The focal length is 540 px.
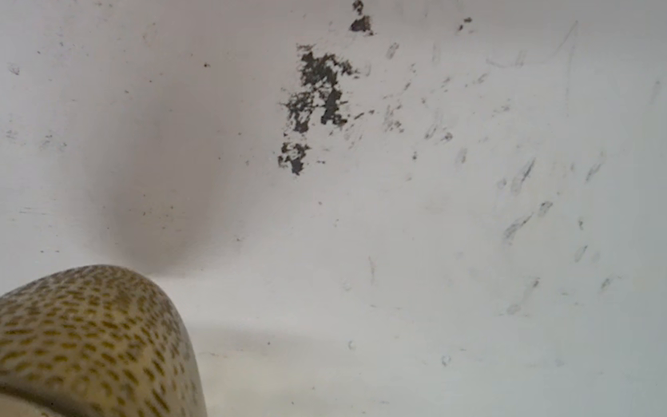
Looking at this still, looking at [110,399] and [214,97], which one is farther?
[214,97]

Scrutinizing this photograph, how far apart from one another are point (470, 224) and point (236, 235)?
95mm

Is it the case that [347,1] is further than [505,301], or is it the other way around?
[505,301]

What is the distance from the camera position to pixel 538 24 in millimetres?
237

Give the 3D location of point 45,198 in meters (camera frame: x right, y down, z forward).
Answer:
(-0.115, -0.004, 0.197)

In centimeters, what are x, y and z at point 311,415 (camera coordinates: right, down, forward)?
(-1.1, 8.2, 22.9)

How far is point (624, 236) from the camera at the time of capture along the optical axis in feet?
0.825

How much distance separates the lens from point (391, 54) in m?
0.225

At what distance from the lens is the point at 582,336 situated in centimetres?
25.1

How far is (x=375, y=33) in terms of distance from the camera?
0.731ft

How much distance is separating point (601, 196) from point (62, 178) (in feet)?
0.711

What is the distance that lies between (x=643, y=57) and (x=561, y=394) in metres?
0.131

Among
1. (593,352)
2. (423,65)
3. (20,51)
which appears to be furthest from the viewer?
(593,352)

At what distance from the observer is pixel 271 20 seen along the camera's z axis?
0.699 ft

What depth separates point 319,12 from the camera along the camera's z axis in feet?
0.713

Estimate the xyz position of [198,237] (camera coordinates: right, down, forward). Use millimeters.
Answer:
(-55, 11, 213)

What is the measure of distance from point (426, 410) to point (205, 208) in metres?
0.122

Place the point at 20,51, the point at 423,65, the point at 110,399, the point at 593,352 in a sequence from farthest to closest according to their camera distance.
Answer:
the point at 593,352, the point at 423,65, the point at 20,51, the point at 110,399

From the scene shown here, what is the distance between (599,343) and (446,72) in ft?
0.404

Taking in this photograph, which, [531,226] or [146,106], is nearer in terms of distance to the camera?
[146,106]

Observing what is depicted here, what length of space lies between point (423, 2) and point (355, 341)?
12.9cm

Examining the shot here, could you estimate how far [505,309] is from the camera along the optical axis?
24.3cm

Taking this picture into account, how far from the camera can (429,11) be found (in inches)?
8.93
